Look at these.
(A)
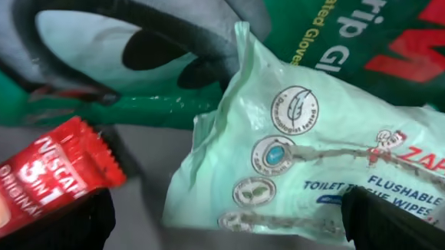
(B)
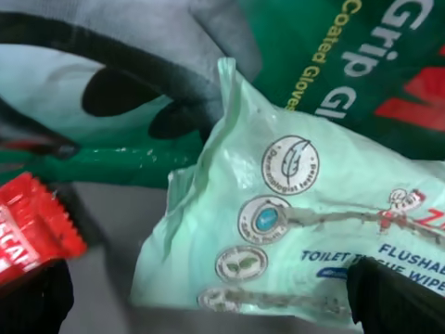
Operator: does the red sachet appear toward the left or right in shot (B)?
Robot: Left.
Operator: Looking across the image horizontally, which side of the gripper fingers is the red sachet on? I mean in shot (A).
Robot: Left.
